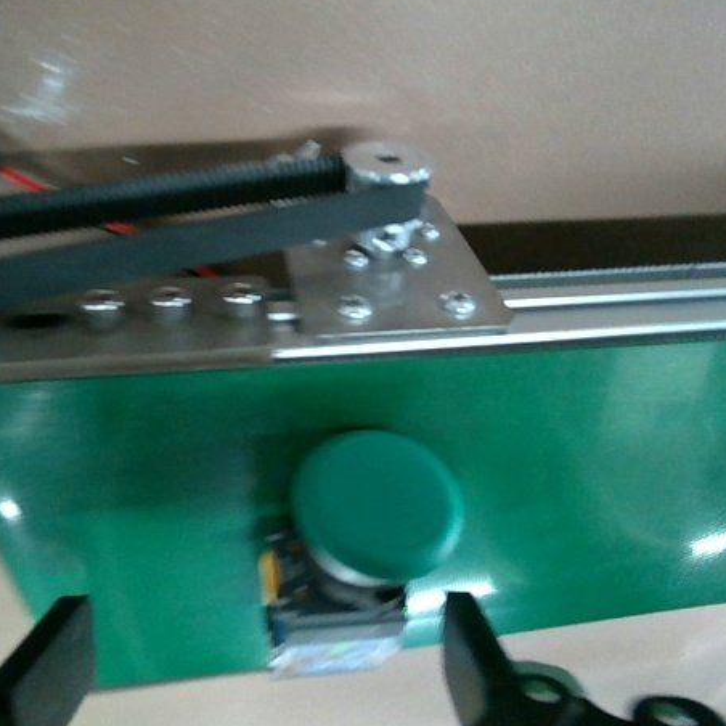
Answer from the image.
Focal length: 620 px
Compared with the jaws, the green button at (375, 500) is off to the right.
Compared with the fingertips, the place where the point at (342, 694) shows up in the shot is lower.
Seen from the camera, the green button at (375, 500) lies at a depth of 0.152 meters.
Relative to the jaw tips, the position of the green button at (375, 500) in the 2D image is higher.
